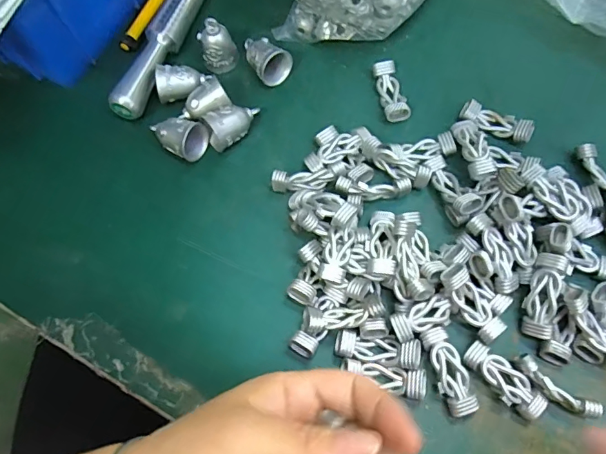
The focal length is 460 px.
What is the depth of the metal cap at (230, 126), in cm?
30.1
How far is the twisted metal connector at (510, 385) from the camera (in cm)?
24.9
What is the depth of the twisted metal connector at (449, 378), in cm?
25.1
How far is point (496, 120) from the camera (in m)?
0.30
